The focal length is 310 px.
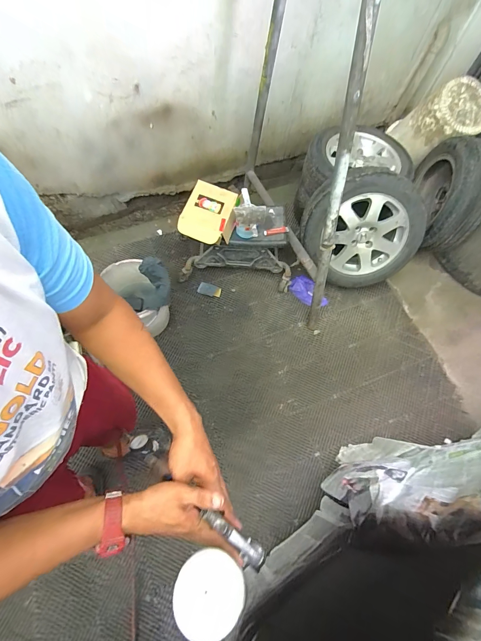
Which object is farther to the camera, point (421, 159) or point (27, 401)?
point (421, 159)

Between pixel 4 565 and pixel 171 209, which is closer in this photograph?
pixel 4 565

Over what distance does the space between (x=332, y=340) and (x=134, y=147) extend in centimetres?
145.1

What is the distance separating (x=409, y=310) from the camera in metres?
1.730

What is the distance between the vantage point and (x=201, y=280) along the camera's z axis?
1709 millimetres

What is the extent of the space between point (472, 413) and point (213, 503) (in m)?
1.602

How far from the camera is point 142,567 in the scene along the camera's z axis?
46.69 inches

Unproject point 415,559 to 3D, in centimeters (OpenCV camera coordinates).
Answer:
(39.7, 54.4, 70.4)

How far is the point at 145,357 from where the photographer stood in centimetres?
46.9

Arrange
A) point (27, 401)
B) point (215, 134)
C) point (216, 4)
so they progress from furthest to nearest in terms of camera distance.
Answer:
point (215, 134) → point (216, 4) → point (27, 401)

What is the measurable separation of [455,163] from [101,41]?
1.667 metres

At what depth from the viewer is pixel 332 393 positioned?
151.4 centimetres

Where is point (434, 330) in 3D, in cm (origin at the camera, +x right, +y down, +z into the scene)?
(106.6, 5.7, 170.1)

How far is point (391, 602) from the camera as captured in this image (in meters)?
0.681

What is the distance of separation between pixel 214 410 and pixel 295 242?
0.900 metres

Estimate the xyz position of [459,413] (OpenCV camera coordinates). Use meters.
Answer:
(1.064, 0.455, 1.508)

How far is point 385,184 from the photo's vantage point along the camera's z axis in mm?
1344

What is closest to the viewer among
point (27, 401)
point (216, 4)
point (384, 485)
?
point (27, 401)

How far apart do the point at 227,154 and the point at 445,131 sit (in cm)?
118.2

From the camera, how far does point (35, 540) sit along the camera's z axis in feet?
1.228

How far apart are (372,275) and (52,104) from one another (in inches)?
64.81

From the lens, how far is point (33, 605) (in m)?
1.115
